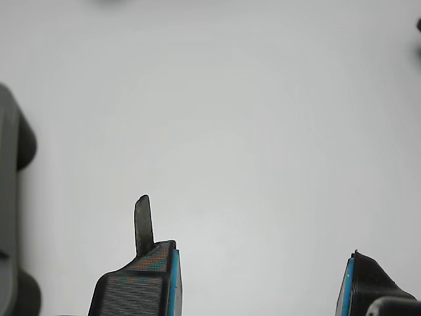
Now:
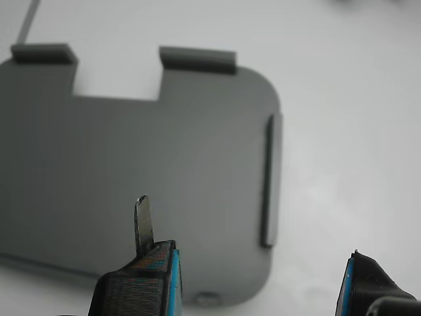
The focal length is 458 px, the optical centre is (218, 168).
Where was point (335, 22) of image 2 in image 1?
[105, 23]
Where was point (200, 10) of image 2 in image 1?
out of view
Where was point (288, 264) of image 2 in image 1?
[75, 273]
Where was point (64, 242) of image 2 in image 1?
out of view
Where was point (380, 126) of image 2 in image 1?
[158, 105]
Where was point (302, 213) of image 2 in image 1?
[80, 216]
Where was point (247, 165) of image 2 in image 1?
out of view
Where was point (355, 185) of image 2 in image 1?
[135, 173]
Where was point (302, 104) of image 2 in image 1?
[70, 109]
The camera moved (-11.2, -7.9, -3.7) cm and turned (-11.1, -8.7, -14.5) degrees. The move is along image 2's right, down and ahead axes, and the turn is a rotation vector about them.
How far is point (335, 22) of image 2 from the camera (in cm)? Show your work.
Match in image 1: (105, 23)
Lens distortion: too large to triangulate
Estimated depth ≈ 39.4 cm
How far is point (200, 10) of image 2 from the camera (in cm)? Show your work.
Match in image 1: out of view, so can't triangulate
Estimated depth ≈ 39.9 cm
